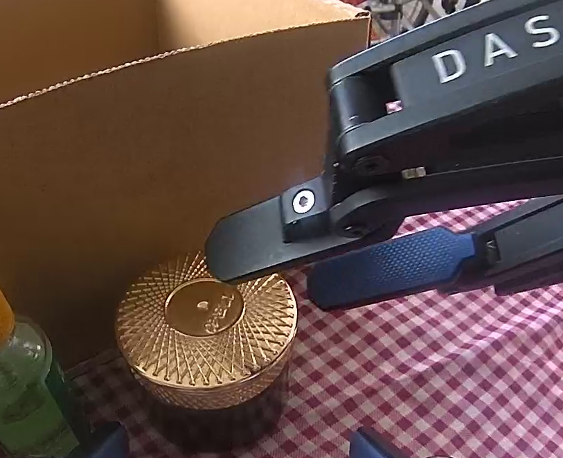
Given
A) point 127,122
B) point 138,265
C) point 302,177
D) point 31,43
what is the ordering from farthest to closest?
point 31,43 → point 302,177 → point 138,265 → point 127,122

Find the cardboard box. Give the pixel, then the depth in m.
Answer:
[72, 154], 0.136 m

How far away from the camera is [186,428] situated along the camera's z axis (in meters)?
0.150

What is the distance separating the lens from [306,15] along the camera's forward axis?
0.642ft

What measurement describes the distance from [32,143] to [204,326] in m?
0.071

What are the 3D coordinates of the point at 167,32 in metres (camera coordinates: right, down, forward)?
(-0.070, -0.130, 0.317)

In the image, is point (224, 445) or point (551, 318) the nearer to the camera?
point (224, 445)

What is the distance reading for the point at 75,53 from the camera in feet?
1.006

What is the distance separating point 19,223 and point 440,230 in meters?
0.124

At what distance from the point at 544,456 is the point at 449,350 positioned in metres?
0.058

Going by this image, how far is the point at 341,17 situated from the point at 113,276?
0.122 meters

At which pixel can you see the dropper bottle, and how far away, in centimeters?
(3, 369), 11.7 centimeters

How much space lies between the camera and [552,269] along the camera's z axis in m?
0.139

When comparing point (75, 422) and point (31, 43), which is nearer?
point (75, 422)

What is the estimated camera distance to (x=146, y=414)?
167mm

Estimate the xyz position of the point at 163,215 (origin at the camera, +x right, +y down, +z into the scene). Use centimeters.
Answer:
(-3.8, -0.5, 16.7)

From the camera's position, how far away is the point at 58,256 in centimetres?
15.1

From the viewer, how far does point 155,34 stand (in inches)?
12.96

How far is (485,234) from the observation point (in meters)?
0.148
